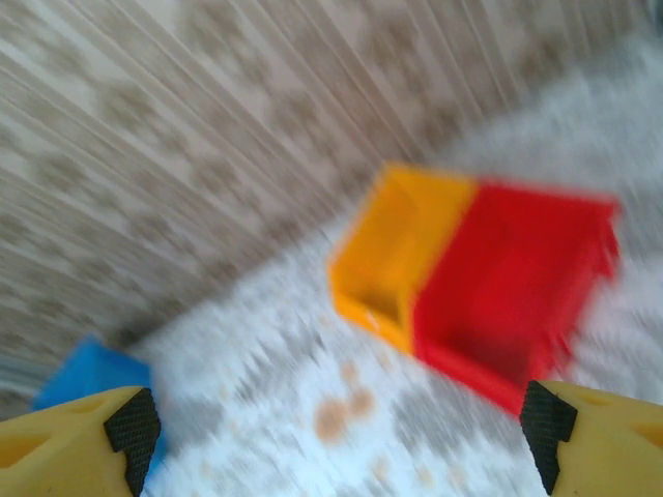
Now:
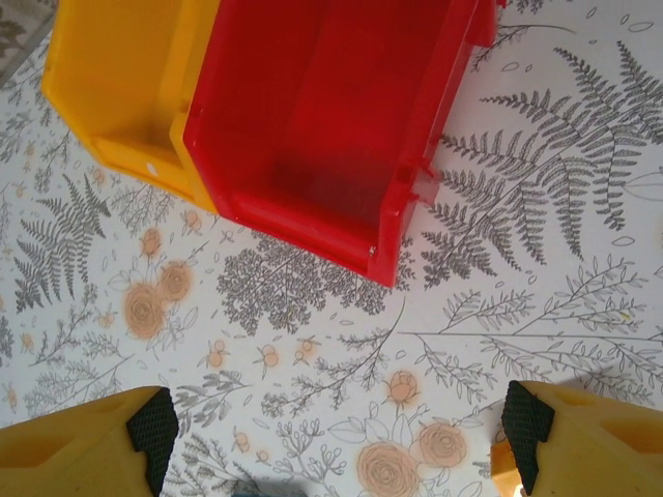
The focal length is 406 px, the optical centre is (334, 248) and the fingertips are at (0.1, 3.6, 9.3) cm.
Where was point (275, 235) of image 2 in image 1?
[446, 373]
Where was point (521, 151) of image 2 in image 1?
[636, 349]
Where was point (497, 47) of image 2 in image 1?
[618, 281]
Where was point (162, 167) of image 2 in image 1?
[377, 316]
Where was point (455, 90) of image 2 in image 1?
[585, 299]
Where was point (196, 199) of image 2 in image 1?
[395, 342]
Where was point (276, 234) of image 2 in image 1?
[447, 373]
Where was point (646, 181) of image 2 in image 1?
out of view
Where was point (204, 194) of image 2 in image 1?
[408, 335]
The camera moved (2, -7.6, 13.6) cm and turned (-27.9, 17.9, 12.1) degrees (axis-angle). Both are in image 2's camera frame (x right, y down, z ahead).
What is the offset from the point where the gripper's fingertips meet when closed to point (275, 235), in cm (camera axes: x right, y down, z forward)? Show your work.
In image 1: (446, 373)
Lens distortion: small
With the camera's turn undone = (446, 373) rotated by (27.9, -17.9, -12.1) degrees = (316, 158)
Disparity in y = 158 - 235 = -77 px
Pixels from centre = 158 - 248 = -90 px
Depth = (focal length * move down - pixels from centre * move ahead) / disparity = (406 * (-7.6) - (-90) * 13.6) / (-77) = (-3085.6 - (-1224)) / (-77) = -1861.6 / (-77) = 24.2 cm
Right of the camera = (x - centre x) * depth / focal length = (275 - 334) * 24.2 / 406 = -3.5 cm
Down from the camera = (y - centre y) * depth / focal length = (235 - 248) * 24.2 / 406 = -0.8 cm
Offset = (right, down, depth) - fingertips = (-3.5, -0.8, 24.2) - (0.1, 3.6, 9.3) = (-3.6, -4.4, 14.9) cm
Would the fingertips close on that exact spot? no
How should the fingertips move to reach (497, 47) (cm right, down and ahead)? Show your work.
In image 1: (618, 281)
Lens distortion: small
With the camera's turn undone = (618, 281) rotated by (27.9, -17.9, -12.1) degrees = (457, 37)
Disparity in x = 457 - 497 = -40 px
Pixels from centre = 457 - 334 = 123 px
Depth = (focal length * move right - pixels from centre * move ahead) / disparity = (406 * 2 - 123 * 13.6) / (-40) = (812 - 1672.8) / (-40) = -860.8 / (-40) = 21.5 cm
Right of the camera: about 8.7 cm
Down from the camera: about -10.8 cm
Offset = (right, down, depth) - fingertips = (8.7, -10.8, 21.5) - (0.1, 3.6, 9.3) = (8.6, -14.4, 12.2) cm
Would the fingertips close on that exact spot? no
